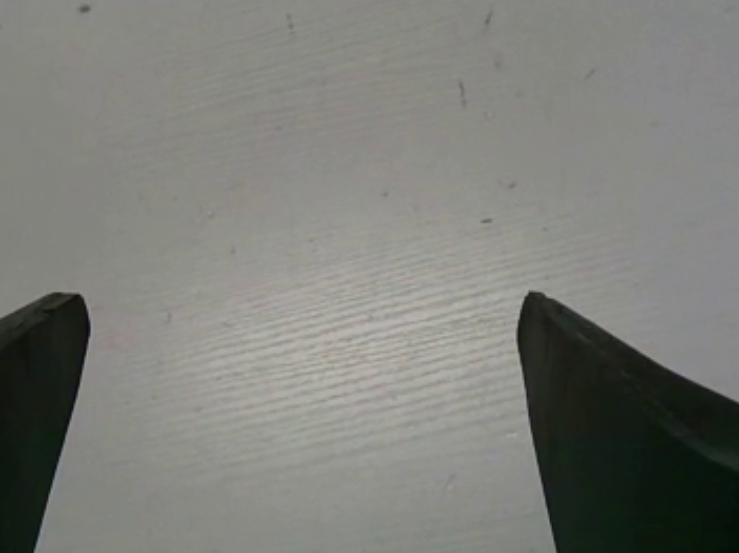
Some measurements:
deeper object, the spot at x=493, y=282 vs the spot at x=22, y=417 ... the spot at x=493, y=282
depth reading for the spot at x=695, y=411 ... 9.6 cm
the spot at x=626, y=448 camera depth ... 10.2 cm
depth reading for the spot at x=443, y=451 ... 37.7 cm
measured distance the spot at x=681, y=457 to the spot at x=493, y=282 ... 30.7 cm
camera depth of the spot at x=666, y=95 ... 40.1 cm
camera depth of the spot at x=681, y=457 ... 8.6 cm
